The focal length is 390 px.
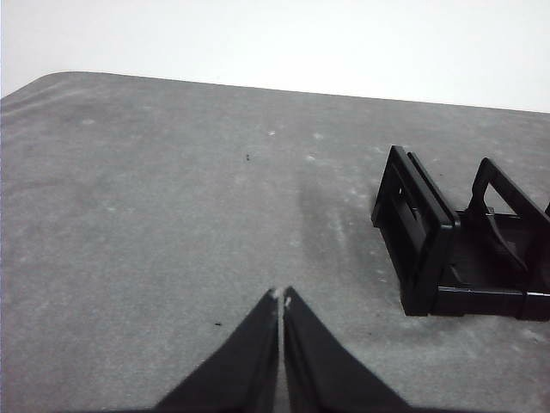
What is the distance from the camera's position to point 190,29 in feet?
2.107

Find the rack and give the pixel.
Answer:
(464, 242)

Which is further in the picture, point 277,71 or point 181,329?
point 277,71

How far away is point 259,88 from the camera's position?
2.280 ft

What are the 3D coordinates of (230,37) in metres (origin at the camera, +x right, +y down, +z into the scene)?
(-0.084, -0.282, 0.651)

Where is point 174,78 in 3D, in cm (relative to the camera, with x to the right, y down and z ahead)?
(-18.9, -22.5, 68.8)

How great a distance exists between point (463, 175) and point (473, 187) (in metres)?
0.135

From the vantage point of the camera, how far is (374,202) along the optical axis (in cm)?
40.5

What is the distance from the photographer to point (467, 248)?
13.56 inches

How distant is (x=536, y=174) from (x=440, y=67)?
10.97 inches

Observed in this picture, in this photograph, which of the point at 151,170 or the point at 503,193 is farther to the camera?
the point at 151,170

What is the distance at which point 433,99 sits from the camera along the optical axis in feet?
2.356

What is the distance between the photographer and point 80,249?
30.6cm

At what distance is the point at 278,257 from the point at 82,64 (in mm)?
564

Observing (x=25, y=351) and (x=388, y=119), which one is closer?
(x=25, y=351)

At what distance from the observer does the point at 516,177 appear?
0.488 m

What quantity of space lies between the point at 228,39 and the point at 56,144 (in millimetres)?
336

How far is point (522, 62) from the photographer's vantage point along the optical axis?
0.682 m
